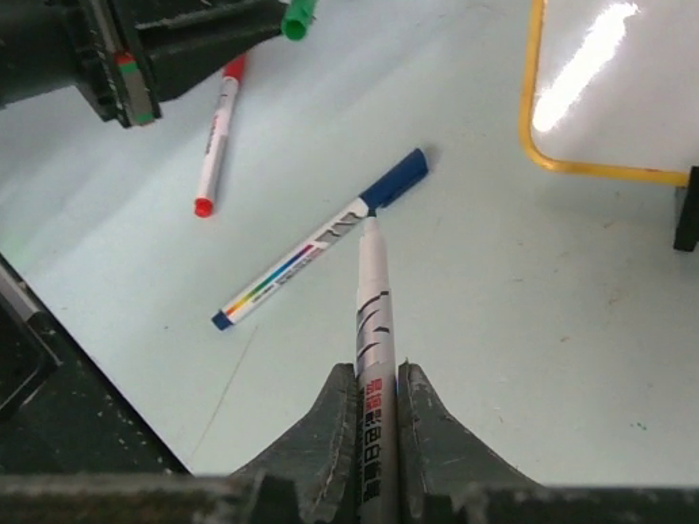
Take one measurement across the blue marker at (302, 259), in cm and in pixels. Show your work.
Physical span ≈ 13.8 cm
Edges: (219, 328), (425, 158)
Apparent span = √((425 - 219)² + (328 - 158)²) = 267 px
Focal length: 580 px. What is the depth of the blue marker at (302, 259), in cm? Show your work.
Depth = focal length × physical span / apparent span = 580 × 13.8 / 267 = 30.0 cm
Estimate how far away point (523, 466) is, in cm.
24.2
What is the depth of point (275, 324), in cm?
29.6
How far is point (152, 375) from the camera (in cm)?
30.0
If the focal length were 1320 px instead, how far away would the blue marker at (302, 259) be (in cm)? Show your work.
Depth = focal length × physical span / apparent span = 1320 × 13.8 / 267 = 68.2 cm
